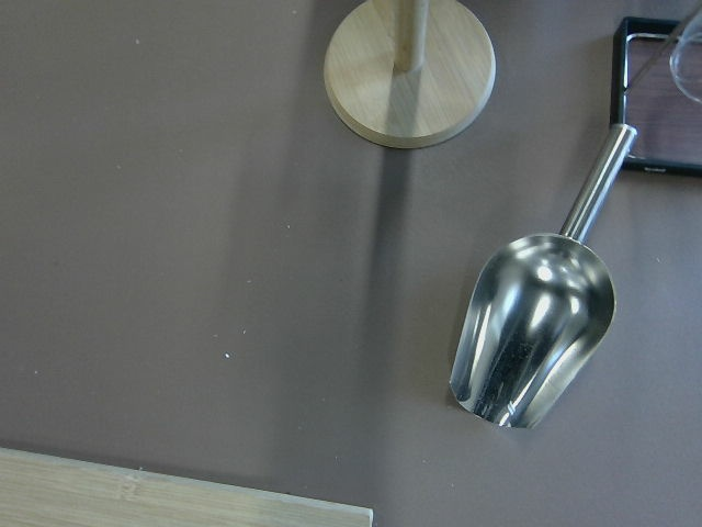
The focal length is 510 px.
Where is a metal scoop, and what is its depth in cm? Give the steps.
Pixel: (540, 315)
Edges: (512, 242), (612, 313)
Size in the image = √((612 − 512)² + (313 − 242)²) = 123 px
Real size ≈ 8.5 cm
Distance = focal length × real size ÷ size in the image = 510 × 8.5 ÷ 123 = 35.2 cm
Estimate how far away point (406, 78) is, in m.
0.442
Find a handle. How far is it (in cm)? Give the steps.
Pixel: (615, 148)
Edges: (571, 238), (626, 126)
Size in the image = √((626 − 571)² + (238 − 126)²) = 125 px
Real size ≈ 9.0 cm
Distance = focal length × real size ÷ size in the image = 510 × 9.0 ÷ 125 = 36.7 cm
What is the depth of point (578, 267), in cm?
36.7
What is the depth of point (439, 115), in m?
0.434
